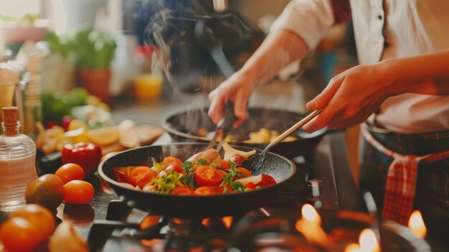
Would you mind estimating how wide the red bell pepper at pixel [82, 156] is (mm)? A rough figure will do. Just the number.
67
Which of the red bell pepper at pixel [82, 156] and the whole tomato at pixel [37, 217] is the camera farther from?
red bell pepper
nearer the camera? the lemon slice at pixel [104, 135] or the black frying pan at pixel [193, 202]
black frying pan
